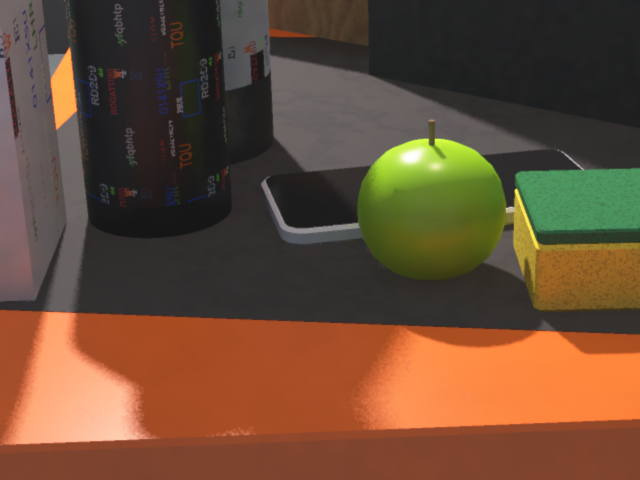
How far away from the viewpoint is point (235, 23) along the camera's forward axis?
0.646 meters

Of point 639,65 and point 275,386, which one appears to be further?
point 639,65

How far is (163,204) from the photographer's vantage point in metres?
0.577

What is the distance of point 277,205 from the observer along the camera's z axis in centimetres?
59.3

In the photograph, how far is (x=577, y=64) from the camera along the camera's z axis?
71.9 centimetres

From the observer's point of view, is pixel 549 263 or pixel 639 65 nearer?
pixel 549 263

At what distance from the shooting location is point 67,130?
73.3 centimetres

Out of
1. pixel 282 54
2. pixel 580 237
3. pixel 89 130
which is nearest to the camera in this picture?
pixel 580 237

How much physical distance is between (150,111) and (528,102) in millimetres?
272

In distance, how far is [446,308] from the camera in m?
0.508

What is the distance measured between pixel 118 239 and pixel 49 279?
48mm

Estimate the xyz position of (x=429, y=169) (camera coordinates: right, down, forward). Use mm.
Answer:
(43, -28, 504)

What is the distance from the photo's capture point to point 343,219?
0.575m

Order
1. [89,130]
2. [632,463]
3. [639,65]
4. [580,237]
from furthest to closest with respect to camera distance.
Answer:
[639,65] → [89,130] → [580,237] → [632,463]

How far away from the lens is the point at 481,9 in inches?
29.49

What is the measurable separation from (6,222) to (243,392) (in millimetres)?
129

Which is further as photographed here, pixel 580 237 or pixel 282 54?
pixel 282 54

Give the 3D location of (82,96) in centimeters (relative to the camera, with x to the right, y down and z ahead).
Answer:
(-10.5, -6.4, 57.1)

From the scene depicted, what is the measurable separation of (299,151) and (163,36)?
0.507 ft

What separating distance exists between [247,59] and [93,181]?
119mm

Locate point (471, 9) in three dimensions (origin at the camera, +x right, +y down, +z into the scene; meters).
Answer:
(0.088, -0.135, 0.753)

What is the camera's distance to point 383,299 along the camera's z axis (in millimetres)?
517

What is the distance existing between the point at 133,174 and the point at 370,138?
0.175m
